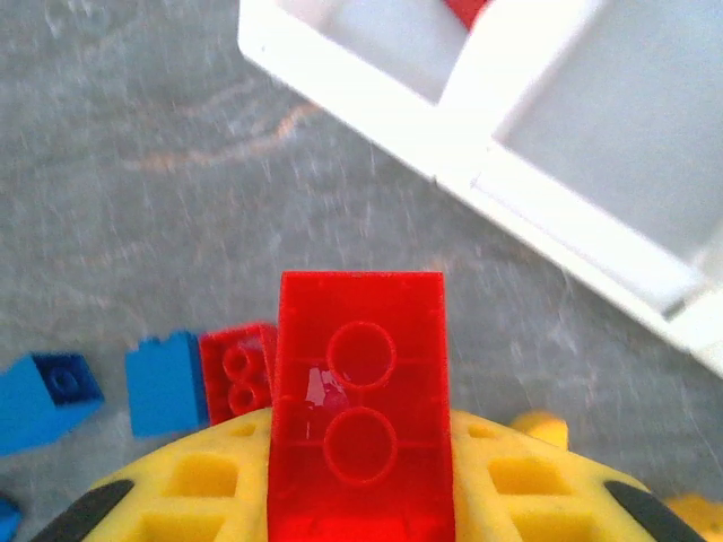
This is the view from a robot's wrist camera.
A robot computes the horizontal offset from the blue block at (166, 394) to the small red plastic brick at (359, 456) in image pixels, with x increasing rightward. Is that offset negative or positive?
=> positive
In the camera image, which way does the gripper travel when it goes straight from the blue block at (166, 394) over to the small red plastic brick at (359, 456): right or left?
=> right
